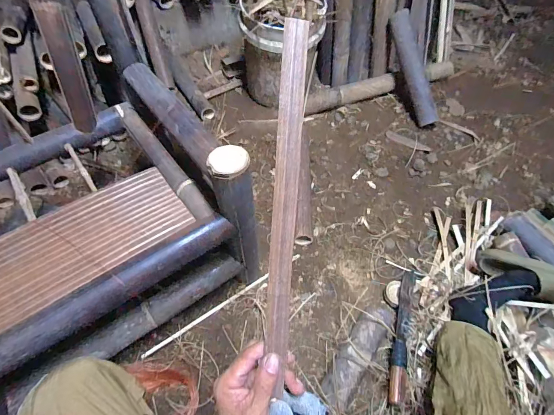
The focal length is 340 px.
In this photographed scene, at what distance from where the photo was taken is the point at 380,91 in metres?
1.382

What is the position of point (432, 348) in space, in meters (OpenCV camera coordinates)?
(0.373, 0.339, 0.794)

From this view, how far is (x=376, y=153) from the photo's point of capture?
48.29 inches

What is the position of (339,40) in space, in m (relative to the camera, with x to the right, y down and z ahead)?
(0.248, -0.652, 1.304)

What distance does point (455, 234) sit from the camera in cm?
100.2

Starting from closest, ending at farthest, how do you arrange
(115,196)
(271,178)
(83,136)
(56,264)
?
(56,264)
(115,196)
(83,136)
(271,178)

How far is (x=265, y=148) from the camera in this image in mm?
1282

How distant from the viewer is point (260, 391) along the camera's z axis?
0.348 meters

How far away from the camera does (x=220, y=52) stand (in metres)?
1.550

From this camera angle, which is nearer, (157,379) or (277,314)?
(277,314)

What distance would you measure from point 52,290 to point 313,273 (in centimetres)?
61.8

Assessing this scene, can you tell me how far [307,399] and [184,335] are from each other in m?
0.550

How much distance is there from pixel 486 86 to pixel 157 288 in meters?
1.625

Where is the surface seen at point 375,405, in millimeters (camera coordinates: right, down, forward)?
(221, 445, 747)

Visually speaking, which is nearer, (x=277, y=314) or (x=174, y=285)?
(x=277, y=314)

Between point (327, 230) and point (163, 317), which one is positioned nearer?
point (163, 317)

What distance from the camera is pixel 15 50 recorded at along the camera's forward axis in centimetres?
115.3

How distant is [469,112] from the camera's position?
133.5 cm

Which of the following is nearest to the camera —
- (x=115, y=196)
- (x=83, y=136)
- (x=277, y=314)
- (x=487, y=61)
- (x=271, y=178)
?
(x=277, y=314)

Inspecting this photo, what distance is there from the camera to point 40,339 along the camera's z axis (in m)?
0.554

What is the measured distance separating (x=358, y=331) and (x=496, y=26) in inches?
75.17

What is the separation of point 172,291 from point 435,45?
146.4cm

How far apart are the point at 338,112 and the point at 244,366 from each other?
1176mm
